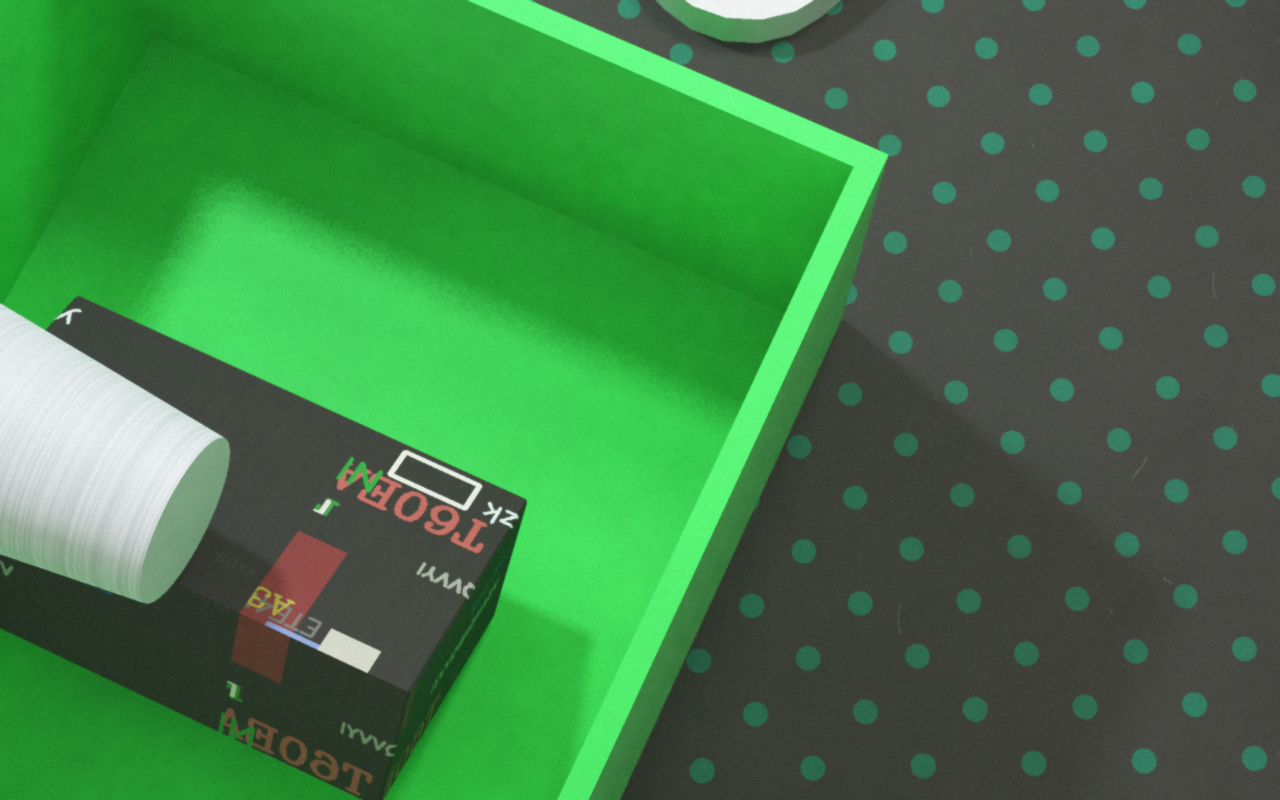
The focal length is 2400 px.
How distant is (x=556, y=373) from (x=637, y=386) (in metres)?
0.031

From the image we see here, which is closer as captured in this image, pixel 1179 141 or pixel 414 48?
pixel 414 48

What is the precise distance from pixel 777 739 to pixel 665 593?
0.177 meters

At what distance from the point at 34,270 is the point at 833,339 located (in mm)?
306

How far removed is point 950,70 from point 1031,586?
0.208 m

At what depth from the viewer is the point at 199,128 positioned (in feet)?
3.060

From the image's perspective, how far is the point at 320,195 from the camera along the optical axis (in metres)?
0.926

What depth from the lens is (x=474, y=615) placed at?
0.828m

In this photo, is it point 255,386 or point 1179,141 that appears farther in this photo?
point 1179,141

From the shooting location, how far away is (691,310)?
2.998 ft

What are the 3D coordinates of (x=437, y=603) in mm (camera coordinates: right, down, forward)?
(-67, 67, 792)

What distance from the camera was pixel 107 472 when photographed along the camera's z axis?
0.716 meters

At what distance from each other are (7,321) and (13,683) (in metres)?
0.189

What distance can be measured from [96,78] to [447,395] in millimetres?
179

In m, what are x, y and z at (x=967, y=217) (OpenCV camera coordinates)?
(0.127, -0.071, 0.927)

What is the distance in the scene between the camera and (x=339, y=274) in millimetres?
917

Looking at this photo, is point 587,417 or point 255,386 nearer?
point 255,386

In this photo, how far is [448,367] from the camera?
907 millimetres

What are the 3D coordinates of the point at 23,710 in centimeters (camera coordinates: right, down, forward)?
(-22.4, 11.3, 87.2)

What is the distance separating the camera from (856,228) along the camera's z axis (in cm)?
75.8

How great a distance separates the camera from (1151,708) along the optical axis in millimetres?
877
